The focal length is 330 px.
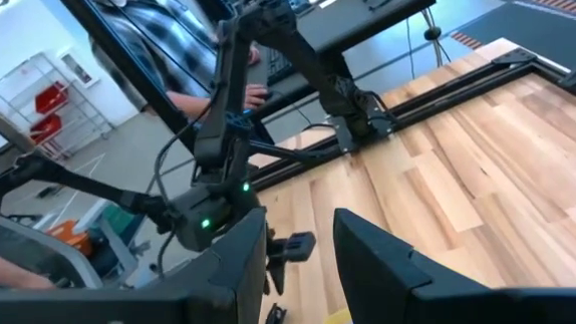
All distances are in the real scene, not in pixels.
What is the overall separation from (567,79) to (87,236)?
181.9 cm

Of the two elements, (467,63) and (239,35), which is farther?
(467,63)

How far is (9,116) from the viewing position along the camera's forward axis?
15.901ft

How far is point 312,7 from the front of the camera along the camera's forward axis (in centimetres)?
137.5

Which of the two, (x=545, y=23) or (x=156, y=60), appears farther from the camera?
(x=545, y=23)

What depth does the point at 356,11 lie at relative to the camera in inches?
41.88

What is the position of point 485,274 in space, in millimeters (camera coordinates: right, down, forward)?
(273, 156, 458)

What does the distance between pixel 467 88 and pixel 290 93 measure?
51.7cm

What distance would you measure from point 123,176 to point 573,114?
413.1cm

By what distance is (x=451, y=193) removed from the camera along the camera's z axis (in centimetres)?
58.1

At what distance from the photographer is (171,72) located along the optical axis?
1.118 metres

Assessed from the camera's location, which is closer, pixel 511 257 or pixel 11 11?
pixel 511 257

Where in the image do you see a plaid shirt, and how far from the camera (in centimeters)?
[150,27], 110.1 centimeters

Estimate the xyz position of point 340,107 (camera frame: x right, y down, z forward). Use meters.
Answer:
(0.116, -0.120, 0.729)

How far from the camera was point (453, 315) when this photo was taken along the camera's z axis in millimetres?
50

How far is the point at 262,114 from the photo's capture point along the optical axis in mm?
1110

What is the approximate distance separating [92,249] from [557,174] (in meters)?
1.770

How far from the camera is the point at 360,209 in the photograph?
0.650 m
